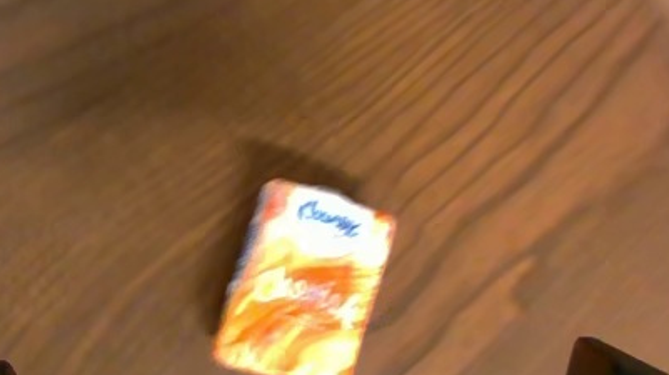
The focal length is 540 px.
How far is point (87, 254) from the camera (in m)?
0.23
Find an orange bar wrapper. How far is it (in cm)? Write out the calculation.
Pixel: (302, 289)
Edges: (238, 266), (371, 306)
Span in the image = √((371 - 238)² + (306 - 266)²) = 139 px
Actual span ≈ 5.4 cm
Distance from the camera = focal length × actual span / span in the image = 540 × 5.4 / 139 = 21.0 cm
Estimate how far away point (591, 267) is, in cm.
26.4
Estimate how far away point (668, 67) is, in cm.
29.1
